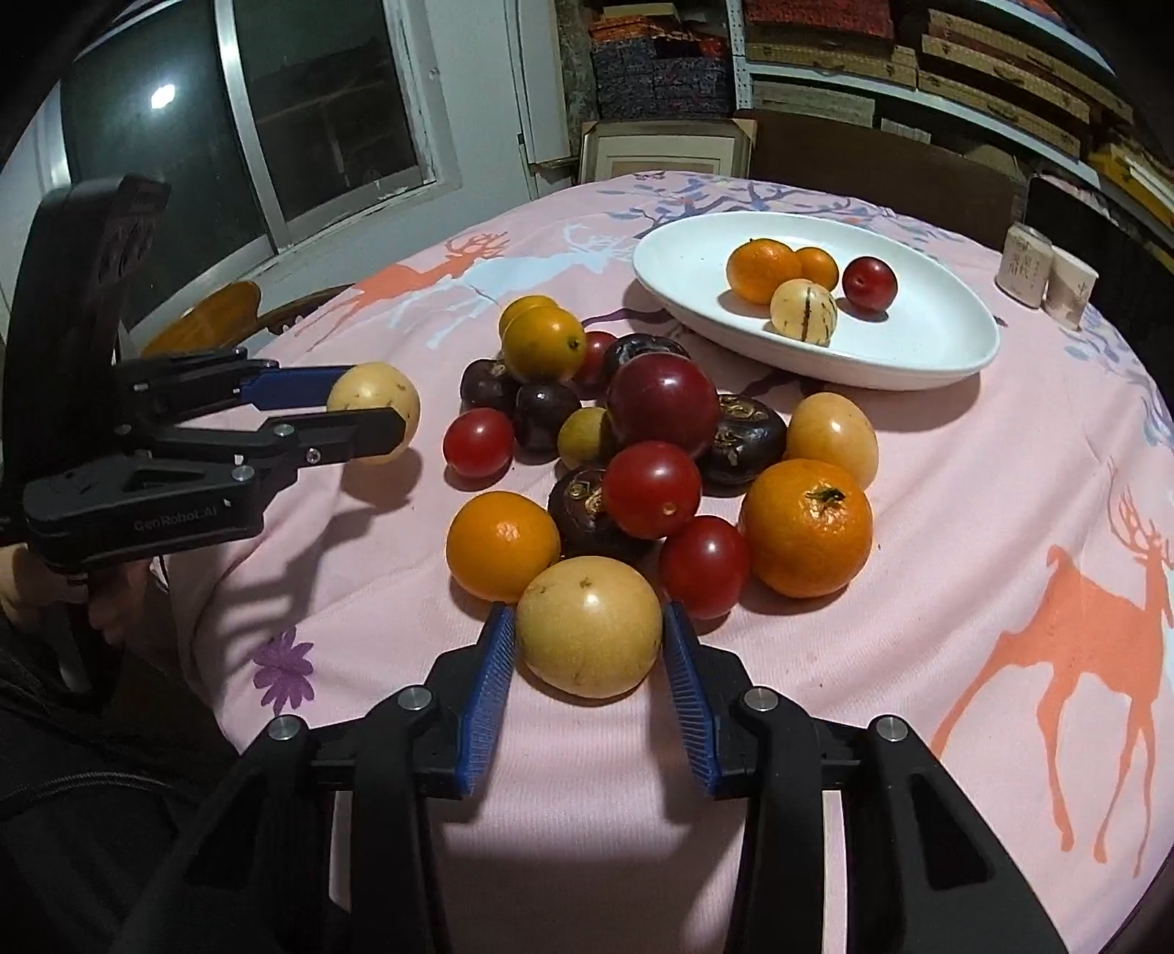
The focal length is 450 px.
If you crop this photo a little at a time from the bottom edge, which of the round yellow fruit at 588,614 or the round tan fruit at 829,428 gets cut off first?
the round yellow fruit
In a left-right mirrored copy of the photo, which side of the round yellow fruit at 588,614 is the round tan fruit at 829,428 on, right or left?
left
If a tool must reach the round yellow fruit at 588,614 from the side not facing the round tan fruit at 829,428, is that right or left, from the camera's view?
left
